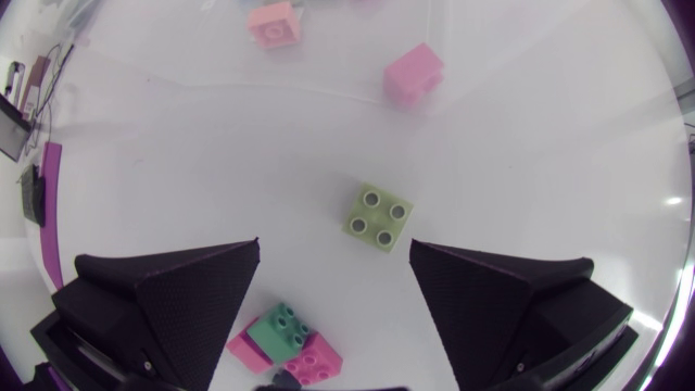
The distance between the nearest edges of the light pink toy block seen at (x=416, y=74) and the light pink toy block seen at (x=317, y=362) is 15.9 cm.
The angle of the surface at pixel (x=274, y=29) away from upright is 2 deg.
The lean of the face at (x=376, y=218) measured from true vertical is 85 deg.
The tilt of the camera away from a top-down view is 6 deg.
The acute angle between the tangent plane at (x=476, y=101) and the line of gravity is 90 deg.
